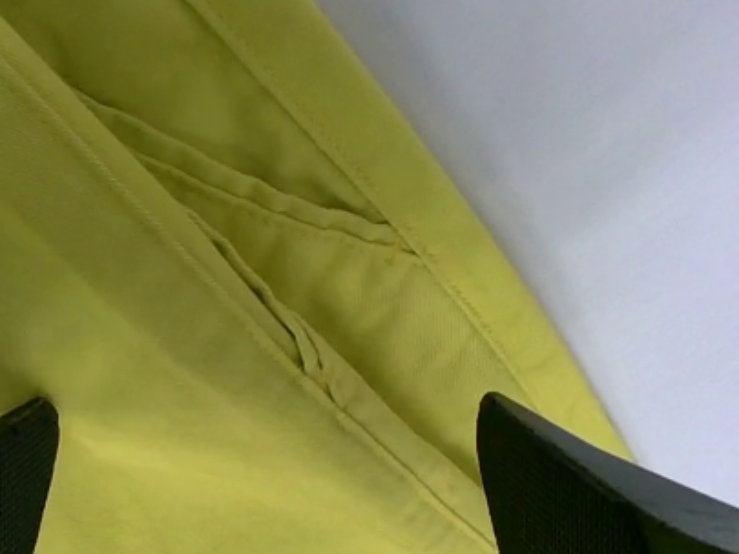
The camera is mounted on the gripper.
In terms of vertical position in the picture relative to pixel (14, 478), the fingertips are further up.
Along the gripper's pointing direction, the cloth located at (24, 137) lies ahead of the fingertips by 0.020 meters.
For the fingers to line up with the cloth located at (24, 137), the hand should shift 0.040 meters left.
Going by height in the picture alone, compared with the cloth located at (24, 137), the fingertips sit lower.
